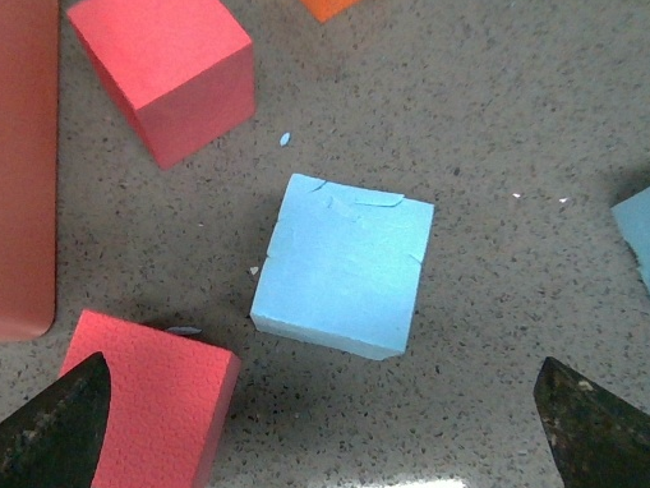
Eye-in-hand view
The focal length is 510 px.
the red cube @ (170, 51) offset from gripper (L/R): Left 5.3 centimetres
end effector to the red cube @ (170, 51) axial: 15.9 centimetres
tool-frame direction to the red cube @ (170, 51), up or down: Up
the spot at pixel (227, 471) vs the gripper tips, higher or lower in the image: Lower
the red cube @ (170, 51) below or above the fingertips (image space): Above
